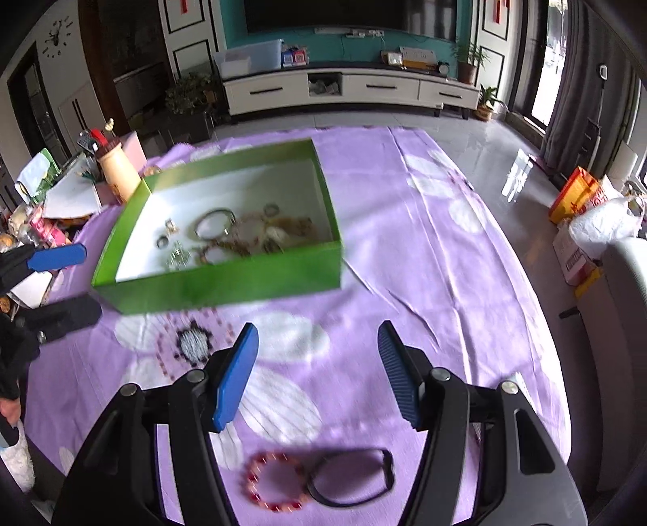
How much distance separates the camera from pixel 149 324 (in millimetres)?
239

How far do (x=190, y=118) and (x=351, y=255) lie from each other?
1738 mm

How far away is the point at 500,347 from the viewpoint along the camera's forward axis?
0.662 feet

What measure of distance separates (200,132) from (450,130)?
6.091 feet

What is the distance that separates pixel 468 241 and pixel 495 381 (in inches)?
7.20

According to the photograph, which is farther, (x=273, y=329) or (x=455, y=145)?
(x=455, y=145)

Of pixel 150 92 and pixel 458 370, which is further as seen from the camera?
pixel 150 92

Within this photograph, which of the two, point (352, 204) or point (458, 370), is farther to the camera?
point (352, 204)

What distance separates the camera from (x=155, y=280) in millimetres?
195

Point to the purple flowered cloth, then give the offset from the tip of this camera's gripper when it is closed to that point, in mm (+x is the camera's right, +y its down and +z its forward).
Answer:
(425,263), offset (122, -37, 144)

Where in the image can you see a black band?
[352,478]

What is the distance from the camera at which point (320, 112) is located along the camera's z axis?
1657 mm

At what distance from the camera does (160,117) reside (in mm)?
2242

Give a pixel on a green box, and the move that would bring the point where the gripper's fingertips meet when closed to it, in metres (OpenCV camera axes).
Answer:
(227, 283), offset (-0.086, -0.018, 0.087)

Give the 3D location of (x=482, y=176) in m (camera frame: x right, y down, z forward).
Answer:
(0.947, -0.505, 1.157)

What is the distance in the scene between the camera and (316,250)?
0.652 feet

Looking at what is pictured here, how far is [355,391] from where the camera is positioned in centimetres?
19.5

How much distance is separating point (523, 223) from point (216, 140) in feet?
6.459

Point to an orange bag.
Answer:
(574, 194)

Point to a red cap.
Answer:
(113, 146)

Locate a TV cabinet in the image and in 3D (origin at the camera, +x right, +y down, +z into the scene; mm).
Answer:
[348,89], at (208, -1256, 1473)

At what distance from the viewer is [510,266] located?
0.260 metres

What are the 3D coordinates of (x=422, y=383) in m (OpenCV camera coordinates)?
(0.034, 0.039, 0.070)
